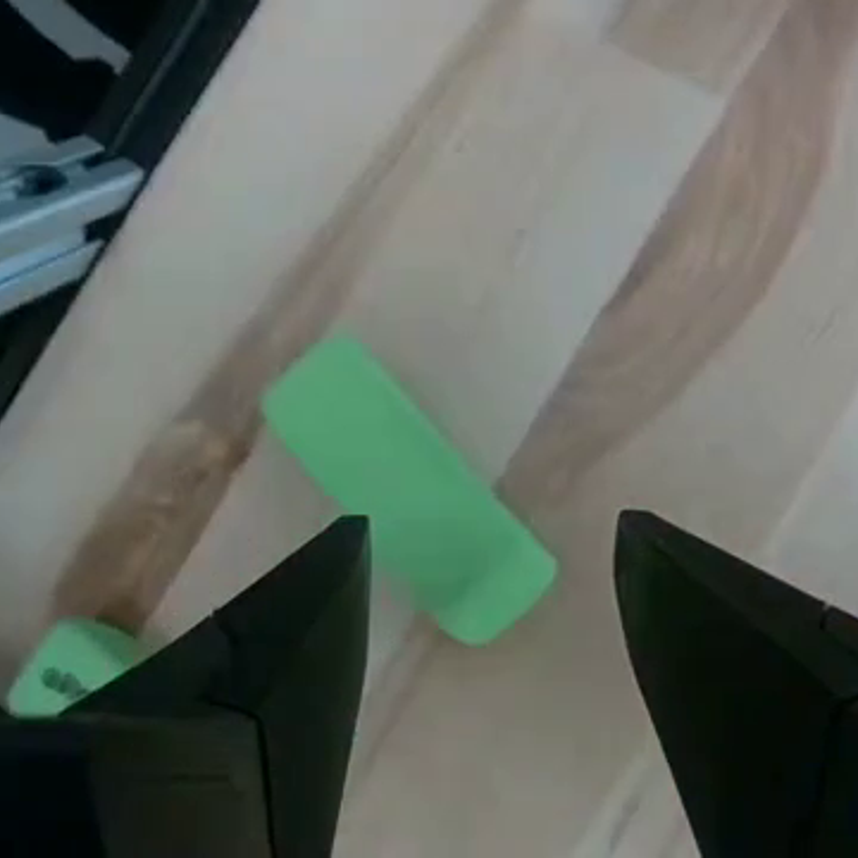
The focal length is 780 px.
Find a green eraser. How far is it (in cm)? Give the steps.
Position in the image: (451, 539)
Edge pixels: (290, 367), (516, 619)
Size in the image = √((516 − 290)² + (619 − 367)²) = 338 px
True size ≈ 5.8 cm
Depth = focal length × true size ÷ size in the image = 780 × 5.8 ÷ 338 = 13.4 cm
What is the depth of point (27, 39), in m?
0.184
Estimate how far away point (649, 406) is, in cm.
13.5
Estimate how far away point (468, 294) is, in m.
0.145
